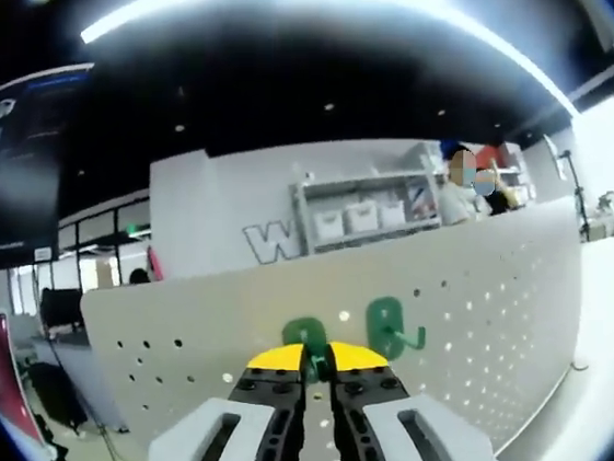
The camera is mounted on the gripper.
| closest between the surface at (315, 352) and the surface at (278, 208) | the surface at (315, 352) |
| less depth (the surface at (379, 162) vs the surface at (198, 214)) | the surface at (198, 214) |
| measured depth of the surface at (423, 180) | 2.61m |
| depth to the surface at (340, 160) | 2.84m |
| range to the surface at (398, 281) | 0.14m |
| 3D dist the surface at (198, 214) to the surface at (315, 352) | 2.58m |
